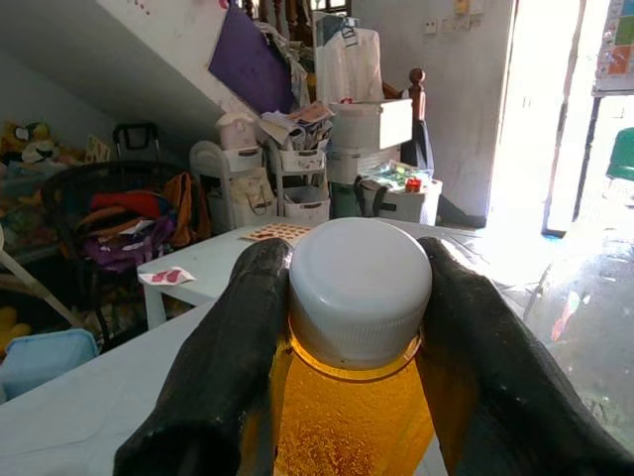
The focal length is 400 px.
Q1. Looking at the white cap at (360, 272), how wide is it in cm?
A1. Roughly 2.6 centimetres.

